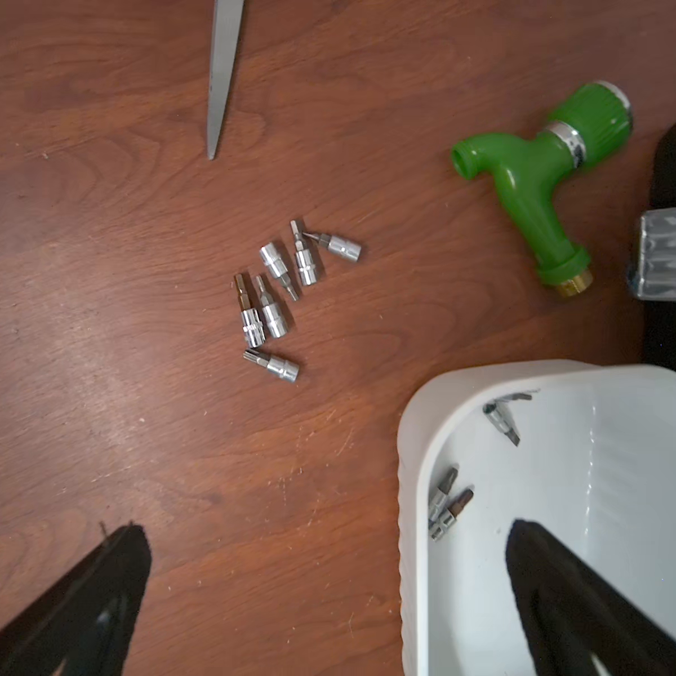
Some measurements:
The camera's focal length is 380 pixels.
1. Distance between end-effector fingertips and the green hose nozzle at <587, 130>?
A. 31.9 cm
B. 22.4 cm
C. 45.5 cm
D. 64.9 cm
B
